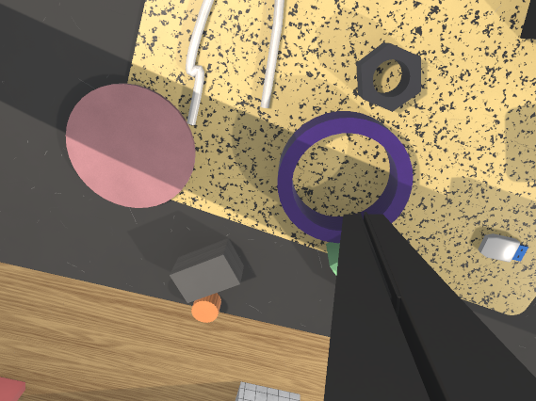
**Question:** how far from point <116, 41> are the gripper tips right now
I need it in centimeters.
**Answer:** 24.1 cm.

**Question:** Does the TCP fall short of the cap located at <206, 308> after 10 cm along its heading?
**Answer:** Yes.

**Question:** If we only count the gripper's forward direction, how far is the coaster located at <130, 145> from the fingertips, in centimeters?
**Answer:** 18.0 cm.

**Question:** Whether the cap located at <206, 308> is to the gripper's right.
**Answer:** No.

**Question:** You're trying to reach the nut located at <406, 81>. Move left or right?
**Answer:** Right.

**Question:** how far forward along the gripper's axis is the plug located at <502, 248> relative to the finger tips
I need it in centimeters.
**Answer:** 18.2 cm.

